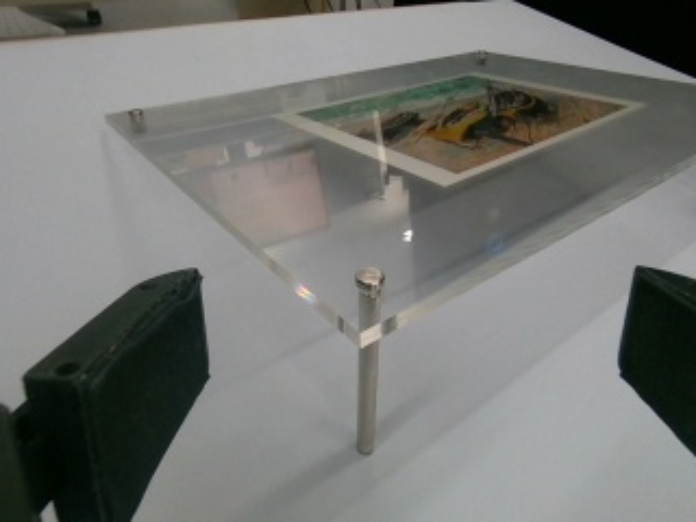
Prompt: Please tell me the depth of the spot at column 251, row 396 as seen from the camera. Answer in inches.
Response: about 6.6 inches

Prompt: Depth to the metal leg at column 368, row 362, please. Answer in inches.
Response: about 5.5 inches

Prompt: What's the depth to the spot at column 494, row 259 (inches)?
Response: about 5.5 inches

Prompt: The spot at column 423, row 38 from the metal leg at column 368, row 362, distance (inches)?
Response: about 16.0 inches

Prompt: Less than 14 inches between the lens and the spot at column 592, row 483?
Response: yes

